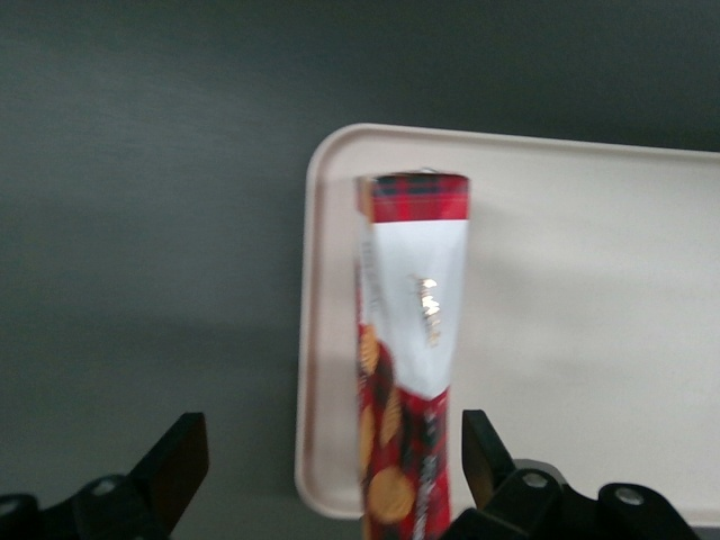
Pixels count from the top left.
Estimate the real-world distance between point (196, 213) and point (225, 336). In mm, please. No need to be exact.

Between point (196, 213) and point (225, 336), the distance is 83 millimetres.

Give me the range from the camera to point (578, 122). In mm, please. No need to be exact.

Point (578, 122) is at a depth of 276 millimetres.

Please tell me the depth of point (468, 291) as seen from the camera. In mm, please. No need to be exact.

The range from the camera to point (468, 291) is 293 millimetres.

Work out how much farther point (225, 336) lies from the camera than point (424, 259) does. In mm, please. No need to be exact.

The range offset of point (225, 336) beyond point (424, 259) is 114 millimetres.

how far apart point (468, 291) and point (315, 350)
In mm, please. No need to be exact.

The distance of point (468, 291) from point (315, 350) is about 110 millimetres.

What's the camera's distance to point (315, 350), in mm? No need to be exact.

Along the camera's viewing axis, point (315, 350) is 293 millimetres out.

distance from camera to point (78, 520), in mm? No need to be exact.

The photo places point (78, 520) at a depth of 93 millimetres.

